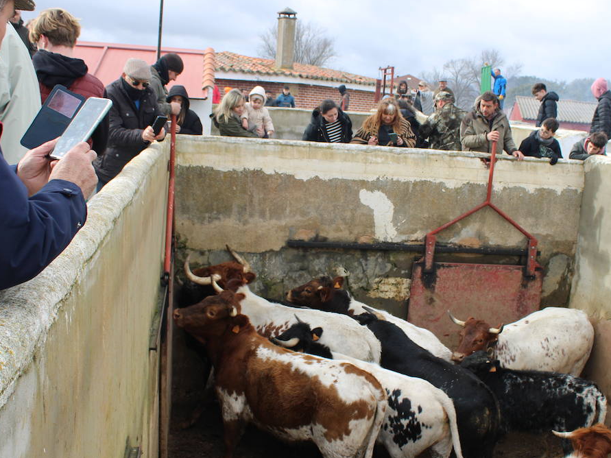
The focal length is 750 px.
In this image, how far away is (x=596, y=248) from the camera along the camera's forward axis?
23.3 ft

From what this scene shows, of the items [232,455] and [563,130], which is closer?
[232,455]

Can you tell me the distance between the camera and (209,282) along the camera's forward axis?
647cm

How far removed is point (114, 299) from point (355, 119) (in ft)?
50.5

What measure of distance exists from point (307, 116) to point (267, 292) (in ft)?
31.2

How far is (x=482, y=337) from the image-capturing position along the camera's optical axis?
6.64 metres

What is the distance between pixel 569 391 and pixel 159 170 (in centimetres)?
358

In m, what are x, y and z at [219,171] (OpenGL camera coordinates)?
(-0.79, 0.54, -6.97)

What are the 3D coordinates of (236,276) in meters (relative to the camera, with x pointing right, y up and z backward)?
(-0.61, -0.42, -6.64)

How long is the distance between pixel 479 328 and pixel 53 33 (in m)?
4.40

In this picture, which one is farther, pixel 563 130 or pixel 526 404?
pixel 563 130

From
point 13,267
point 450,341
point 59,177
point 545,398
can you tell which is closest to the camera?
point 13,267

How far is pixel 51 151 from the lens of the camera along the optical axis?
213 centimetres

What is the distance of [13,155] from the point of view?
350 centimetres

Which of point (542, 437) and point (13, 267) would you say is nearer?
point (13, 267)

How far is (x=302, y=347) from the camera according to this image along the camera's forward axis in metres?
5.78

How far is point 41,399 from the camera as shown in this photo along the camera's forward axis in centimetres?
131

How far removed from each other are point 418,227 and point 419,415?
2648 mm

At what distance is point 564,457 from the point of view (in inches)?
201

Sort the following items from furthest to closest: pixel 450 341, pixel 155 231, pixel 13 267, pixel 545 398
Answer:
pixel 450 341, pixel 545 398, pixel 155 231, pixel 13 267

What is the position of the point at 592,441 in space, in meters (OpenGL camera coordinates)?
(1.80, -1.33, -4.60)

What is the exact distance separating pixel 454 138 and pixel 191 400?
15.4 ft

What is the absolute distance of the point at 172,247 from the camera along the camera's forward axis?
6838 millimetres
